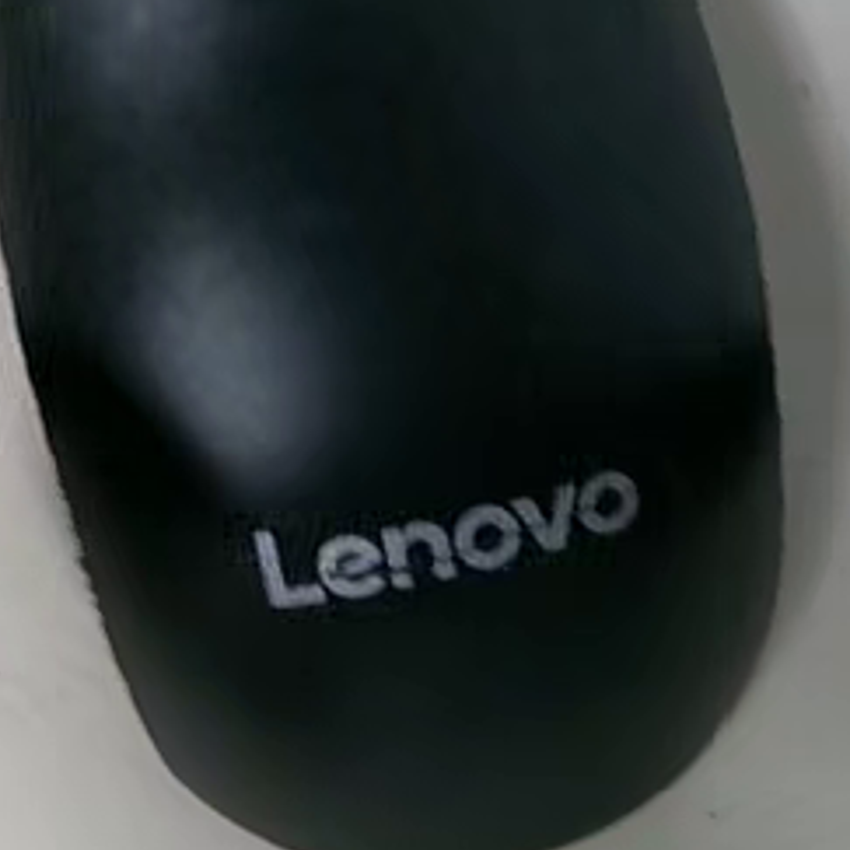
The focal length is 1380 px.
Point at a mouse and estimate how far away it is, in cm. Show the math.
Position in the image: (369, 180)
Edge pixels: (14, 303), (730, 124)
Size in pixels = √((730 - 14)² + (303 - 124)²) = 738 px
True size ≈ 5.6 cm
Distance = focal length × true size / size in pixels = 1380 × 5.6 / 738 = 10.5 cm
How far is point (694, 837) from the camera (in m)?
0.102
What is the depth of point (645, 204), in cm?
9.6
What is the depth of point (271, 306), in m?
0.094
